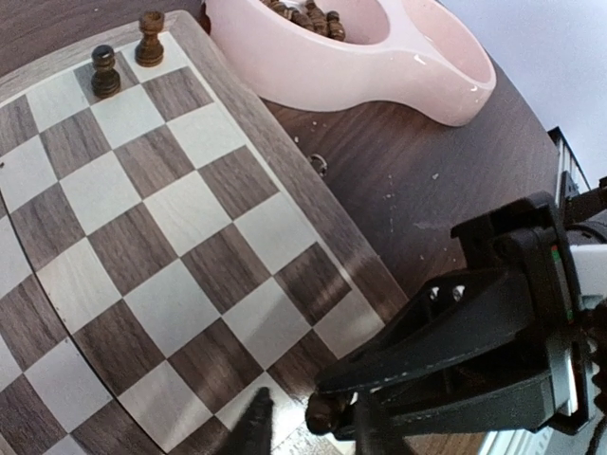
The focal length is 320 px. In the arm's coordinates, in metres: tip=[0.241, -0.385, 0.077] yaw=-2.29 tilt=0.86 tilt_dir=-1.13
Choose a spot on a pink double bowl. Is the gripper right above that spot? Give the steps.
Pink double bowl: pixel (408, 52)
Where the gripper would land: (274, 386)
Gap right in the picture ≈ 0.080 m
Gap up in the picture ≈ 0.218 m
Picture right, in the arm's axes = (cos(yaw), sin(yaw)) = (cos(-2.29), sin(-2.29)) = (-0.659, -0.752)
Picture up, in the arm's axes = (-sin(yaw), cos(yaw)) = (0.752, -0.659)
Move = gap right * picture right + gap up * picture up = 0.080 * (-0.659, -0.752) + 0.218 * (0.752, -0.659) = (0.111, -0.204) m
Goal = tip + move = (0.241, -0.385) + (0.111, -0.204) = (0.352, -0.589) m
Length of the move = sqrt(0.111^2 + (-0.204)^2) = 0.232 m
Lined up (within 0.02 m)? 0.232 >= 0.02, so no
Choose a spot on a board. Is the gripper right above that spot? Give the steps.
Board: pixel (186, 270)
Where the gripper would land: (274, 386)
Gap right in the picture ≈ -0.042 m
Gap up in the picture ≈ 0.047 m
Picture right, in the arm's axes = (cos(yaw), sin(yaw)) = (cos(-2.29), sin(-2.29)) = (-0.659, -0.752)
Picture up, in the arm's axes = (-sin(yaw), cos(yaw)) = (0.752, -0.659)
Move = gap right * picture right + gap up * picture up = -0.042 * (-0.659, -0.752) + 0.047 * (0.752, -0.659) = (0.063, 0.001) m
Goal = tip + move = (0.241, -0.385) + (0.063, 0.001) = (0.304, -0.384) m
Length of the move = sqrt(0.063^2 + 0.001^2) = 0.063 m
Lined up (within 0.02 m)? 0.063 >= 0.02, so no
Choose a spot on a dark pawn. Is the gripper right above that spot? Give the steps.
Dark pawn: pixel (106, 78)
Where the gripper would land: (274, 386)
Gap right in the picture ≈ -0.099 m
Gap up in the picture ≈ 0.130 m
Picture right, in the arm's axes = (cos(yaw), sin(yaw)) = (cos(-2.29), sin(-2.29)) = (-0.659, -0.752)
Picture up, in the arm's axes = (-sin(yaw), cos(yaw)) = (0.752, -0.659)
Move = gap right * picture right + gap up * picture up = -0.099 * (-0.659, -0.752) + 0.130 * (0.752, -0.659) = (0.163, -0.011) m
Goal = tip + move = (0.241, -0.385) + (0.163, -0.011) = (0.404, -0.396) m
Length of the move = sqrt(0.163^2 + (-0.011)^2) = 0.163 m
Lined up (within 0.02 m)? 0.163 >= 0.02, so no
